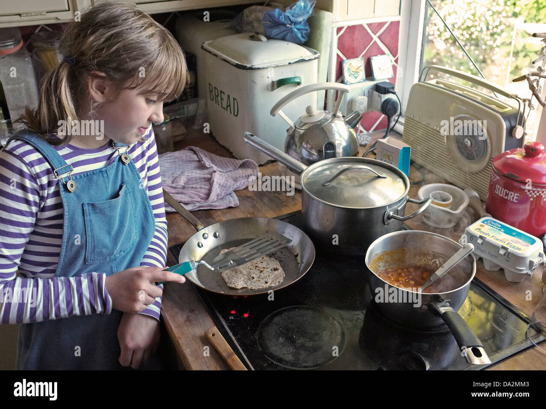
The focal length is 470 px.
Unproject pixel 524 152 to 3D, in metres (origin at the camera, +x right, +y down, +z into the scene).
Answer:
(0.51, -0.11, 0.95)

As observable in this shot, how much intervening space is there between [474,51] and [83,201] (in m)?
2.22

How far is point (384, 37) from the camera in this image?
1.49m

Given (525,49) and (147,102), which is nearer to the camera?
(147,102)

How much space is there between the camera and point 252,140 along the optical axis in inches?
43.8

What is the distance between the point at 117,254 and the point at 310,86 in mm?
632

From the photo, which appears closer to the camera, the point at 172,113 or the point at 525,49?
the point at 172,113

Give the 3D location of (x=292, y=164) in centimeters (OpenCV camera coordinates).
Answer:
(4, -9, 106)

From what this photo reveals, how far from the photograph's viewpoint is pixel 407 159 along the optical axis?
1168 mm

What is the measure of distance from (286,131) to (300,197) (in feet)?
0.84

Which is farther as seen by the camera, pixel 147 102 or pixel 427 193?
pixel 427 193

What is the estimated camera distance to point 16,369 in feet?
3.06

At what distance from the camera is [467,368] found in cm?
71

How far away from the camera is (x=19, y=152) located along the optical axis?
77cm

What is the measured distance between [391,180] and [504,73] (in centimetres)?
183

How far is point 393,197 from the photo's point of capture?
0.93 m

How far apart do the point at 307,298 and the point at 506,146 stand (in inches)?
22.4

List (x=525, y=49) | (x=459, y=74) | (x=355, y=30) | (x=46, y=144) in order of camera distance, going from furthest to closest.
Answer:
(x=525, y=49)
(x=355, y=30)
(x=459, y=74)
(x=46, y=144)

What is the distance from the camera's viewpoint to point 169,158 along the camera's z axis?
1.37 meters

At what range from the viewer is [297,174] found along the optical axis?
113 cm

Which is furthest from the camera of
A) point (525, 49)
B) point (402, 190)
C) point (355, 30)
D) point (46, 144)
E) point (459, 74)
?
point (525, 49)

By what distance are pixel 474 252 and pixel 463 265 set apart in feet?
0.38

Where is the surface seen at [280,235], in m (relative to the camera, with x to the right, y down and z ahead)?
(0.02, 0.07, 1.04)
